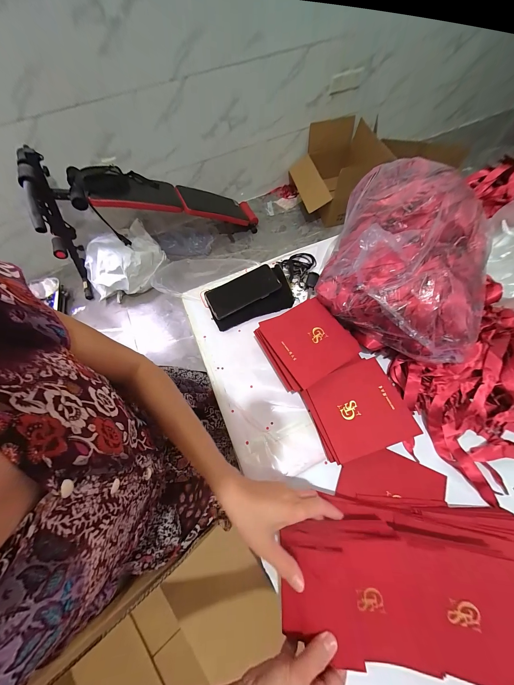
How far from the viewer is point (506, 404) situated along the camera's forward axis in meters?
0.378

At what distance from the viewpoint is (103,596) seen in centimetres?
24.1

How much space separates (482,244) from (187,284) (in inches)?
26.76

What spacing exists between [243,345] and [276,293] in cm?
13.9

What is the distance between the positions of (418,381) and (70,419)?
0.500 meters

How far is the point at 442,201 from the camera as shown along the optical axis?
0.346 metres

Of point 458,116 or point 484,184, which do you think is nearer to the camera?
point 484,184

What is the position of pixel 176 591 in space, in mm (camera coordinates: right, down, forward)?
(-166, 517, 467)

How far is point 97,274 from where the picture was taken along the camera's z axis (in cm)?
143.8

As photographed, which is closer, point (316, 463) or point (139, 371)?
point (139, 371)

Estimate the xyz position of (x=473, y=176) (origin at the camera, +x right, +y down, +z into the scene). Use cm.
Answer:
(53.0, -40.7, 55.1)

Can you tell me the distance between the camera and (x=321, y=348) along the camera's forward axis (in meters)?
0.415

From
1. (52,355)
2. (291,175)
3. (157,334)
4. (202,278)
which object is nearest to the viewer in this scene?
(52,355)

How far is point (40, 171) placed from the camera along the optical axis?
1.148m

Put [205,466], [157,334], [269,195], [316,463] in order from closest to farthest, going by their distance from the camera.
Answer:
[205,466], [316,463], [157,334], [269,195]

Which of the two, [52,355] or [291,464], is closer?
[52,355]

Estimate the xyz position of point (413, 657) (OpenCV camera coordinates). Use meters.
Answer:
(0.182, 0.367, 0.262)

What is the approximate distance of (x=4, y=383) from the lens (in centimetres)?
16.1

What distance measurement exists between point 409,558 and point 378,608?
0.070 m

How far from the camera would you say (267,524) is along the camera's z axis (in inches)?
10.21

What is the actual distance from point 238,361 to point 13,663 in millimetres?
394

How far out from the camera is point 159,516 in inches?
14.68

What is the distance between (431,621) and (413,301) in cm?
40.4
